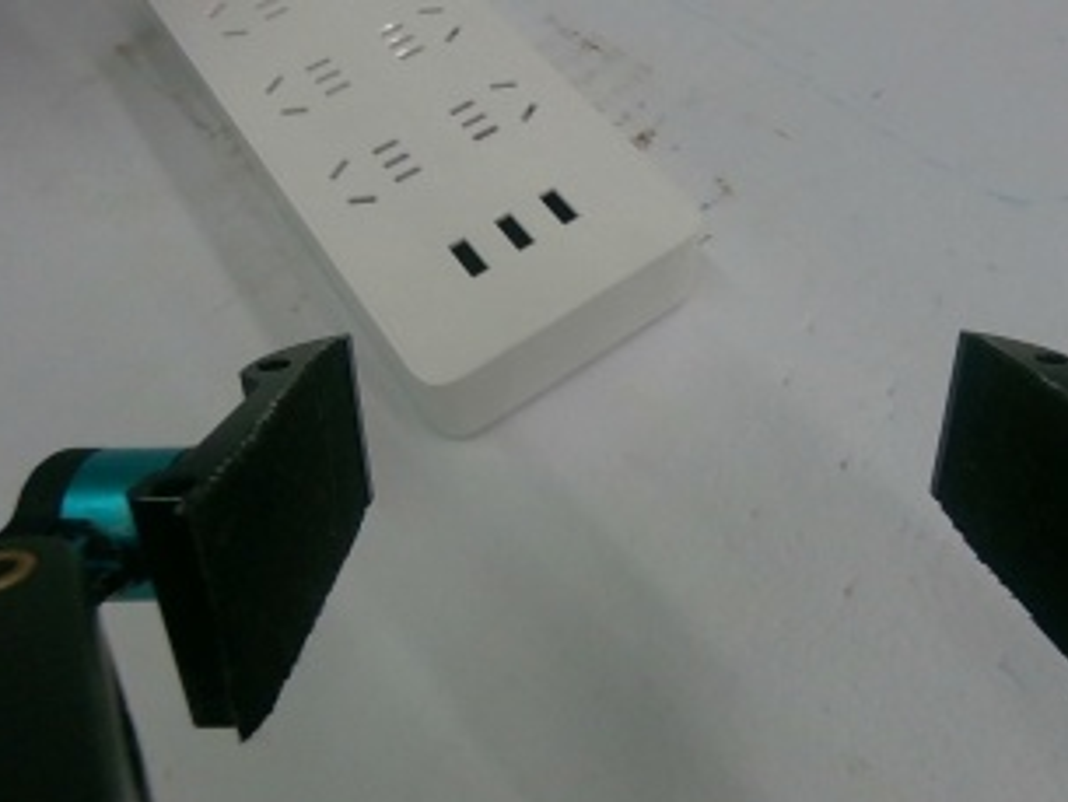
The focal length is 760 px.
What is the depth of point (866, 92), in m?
0.253
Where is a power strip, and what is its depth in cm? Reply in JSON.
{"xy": [502, 229], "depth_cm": 19.6}
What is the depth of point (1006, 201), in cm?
23.1
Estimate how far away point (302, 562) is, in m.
0.091
